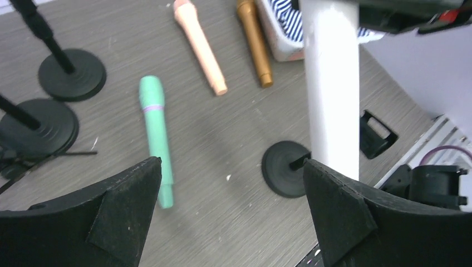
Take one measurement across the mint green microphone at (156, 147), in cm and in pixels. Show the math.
Real span ~ 23.4 cm
Edge pixels: (149, 75), (163, 208)
Span in the image = sqrt((163 - 149)**2 + (208 - 75)**2) = 134 px
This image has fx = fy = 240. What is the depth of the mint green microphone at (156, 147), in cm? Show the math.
Depth = focal length * real span / span in the image = 240 * 23.4 / 134 = 41.9 cm
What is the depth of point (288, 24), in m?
0.50
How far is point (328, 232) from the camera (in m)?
0.11
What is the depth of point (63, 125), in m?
0.40
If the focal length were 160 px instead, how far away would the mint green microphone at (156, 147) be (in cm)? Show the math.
Depth = focal length * real span / span in the image = 160 * 23.4 / 134 = 27.9 cm
